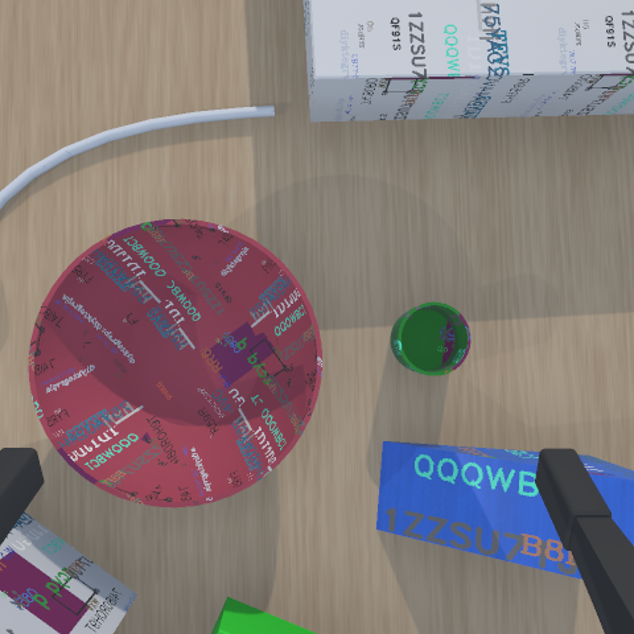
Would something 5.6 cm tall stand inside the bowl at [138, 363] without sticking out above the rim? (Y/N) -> N.
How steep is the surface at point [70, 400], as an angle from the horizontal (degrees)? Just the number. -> 57
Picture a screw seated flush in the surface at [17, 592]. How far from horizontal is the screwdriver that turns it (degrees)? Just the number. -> 0
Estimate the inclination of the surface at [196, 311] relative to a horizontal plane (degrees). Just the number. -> 0
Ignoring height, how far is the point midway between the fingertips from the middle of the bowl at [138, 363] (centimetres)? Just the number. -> 4.8
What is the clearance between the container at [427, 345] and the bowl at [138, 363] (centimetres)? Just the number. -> 3.7
